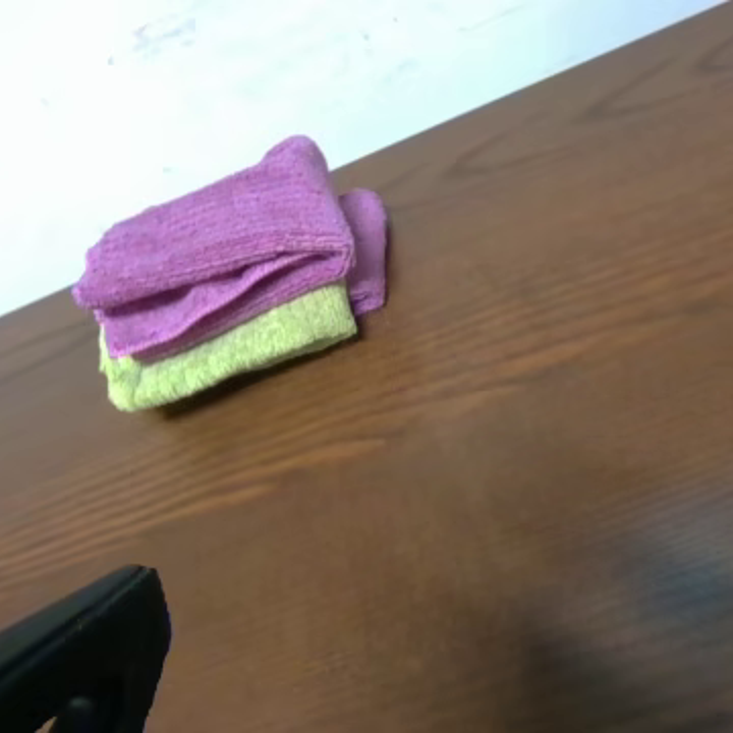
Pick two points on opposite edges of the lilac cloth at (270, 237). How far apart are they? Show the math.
True size ≈ 19.5 cm
Edge pixels: (81, 280), (383, 212)
Apparent size = √((383 − 81)² + (280 − 212)²) = 310 px
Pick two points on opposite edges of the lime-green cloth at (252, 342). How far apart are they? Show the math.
True size ≈ 14.3 cm
Edge pixels: (106, 375), (352, 321)
Apparent size = √((352 − 106)² + (375 − 321)²) = 252 px
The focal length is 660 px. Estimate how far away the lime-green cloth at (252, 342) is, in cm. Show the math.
Depth = focal length × true size ÷ apparent size = 660 × 14.3 ÷ 252 = 37.5 cm
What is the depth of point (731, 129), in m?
0.425
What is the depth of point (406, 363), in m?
0.367
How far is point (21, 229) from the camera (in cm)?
60.5
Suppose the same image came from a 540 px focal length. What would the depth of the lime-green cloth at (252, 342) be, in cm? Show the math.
Depth = focal length × true size ÷ apparent size = 540 × 14.3 ÷ 252 = 30.6 cm
